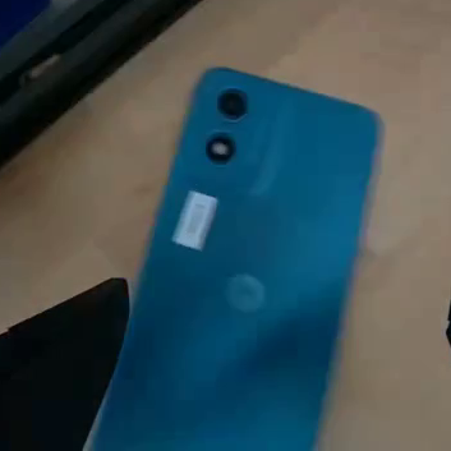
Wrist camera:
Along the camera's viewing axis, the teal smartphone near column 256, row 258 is 151 mm out.
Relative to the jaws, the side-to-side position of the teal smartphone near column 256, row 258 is 4 mm to the left.
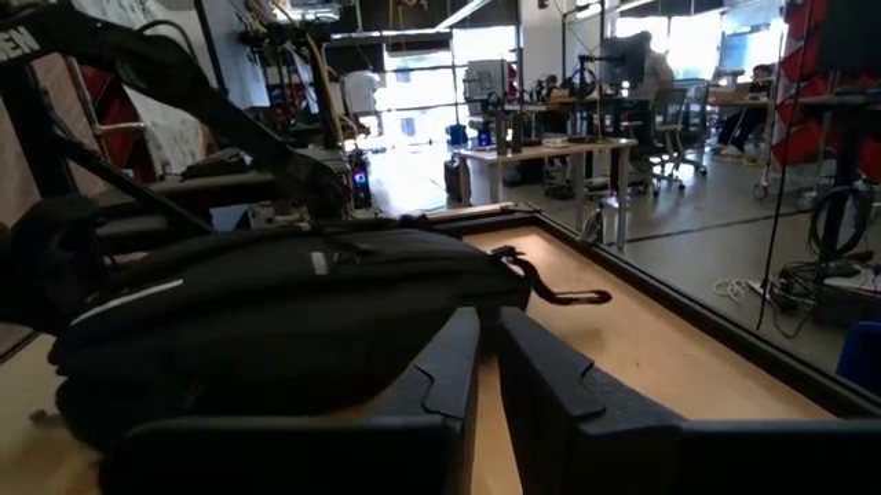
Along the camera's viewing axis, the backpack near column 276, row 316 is 339 mm out.
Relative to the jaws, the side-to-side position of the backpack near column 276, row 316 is 139 mm to the left.
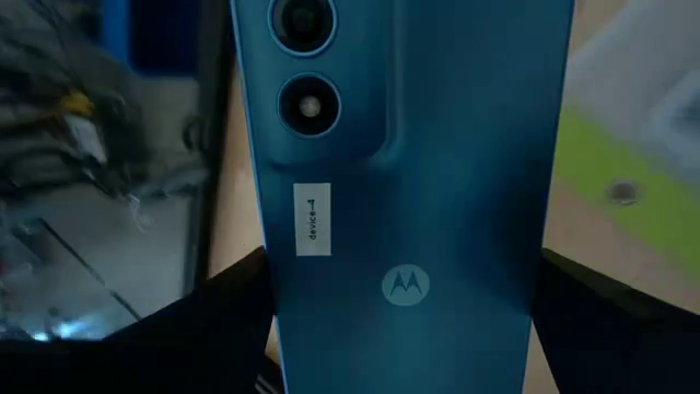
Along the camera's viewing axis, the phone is 83 mm out.
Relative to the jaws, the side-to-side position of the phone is 2 mm to the right.
